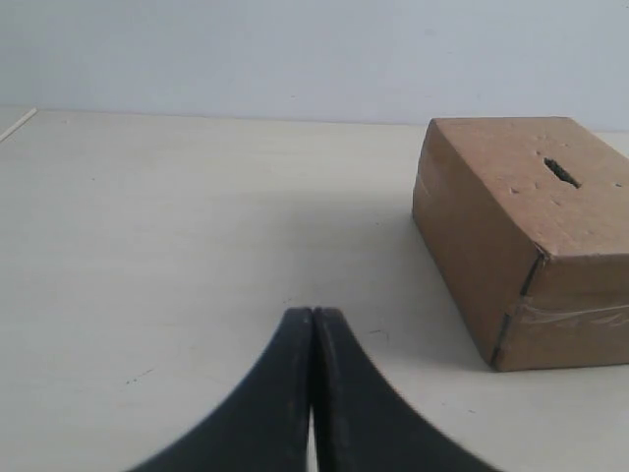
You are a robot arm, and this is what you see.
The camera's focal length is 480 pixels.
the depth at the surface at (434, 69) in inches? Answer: 25.0 inches
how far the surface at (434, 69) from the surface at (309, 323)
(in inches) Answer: 23.3 inches
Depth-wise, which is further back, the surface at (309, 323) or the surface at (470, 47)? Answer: the surface at (470, 47)
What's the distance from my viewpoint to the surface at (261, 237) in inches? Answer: 17.5 inches
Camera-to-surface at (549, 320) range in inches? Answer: 11.7 inches
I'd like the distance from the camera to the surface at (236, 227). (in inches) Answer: 17.9 inches
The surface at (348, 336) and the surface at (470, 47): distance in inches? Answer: 23.7 inches
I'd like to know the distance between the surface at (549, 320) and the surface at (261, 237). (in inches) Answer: 9.6 inches
